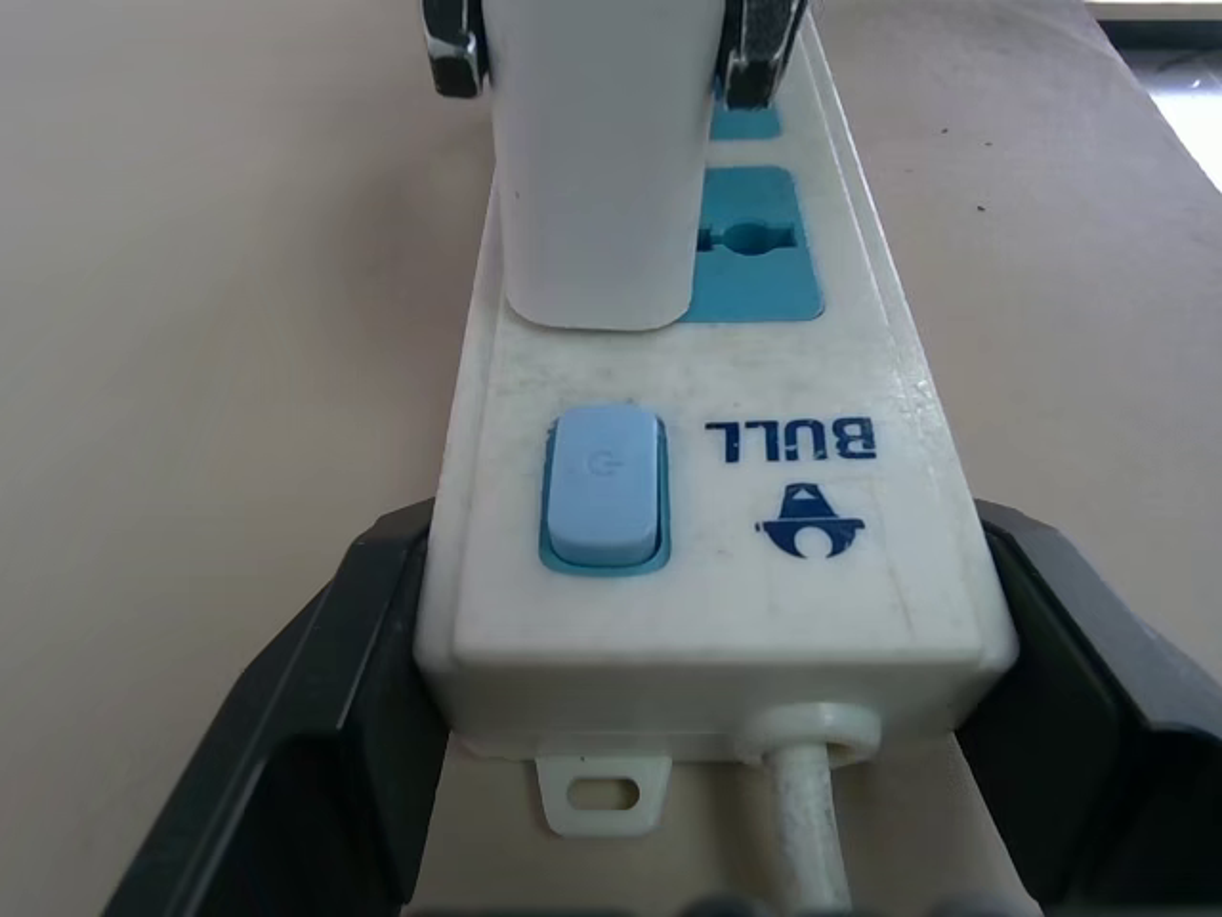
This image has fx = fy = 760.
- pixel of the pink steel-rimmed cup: Not visible
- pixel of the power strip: x=869, y=572
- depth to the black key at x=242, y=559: No black key in view
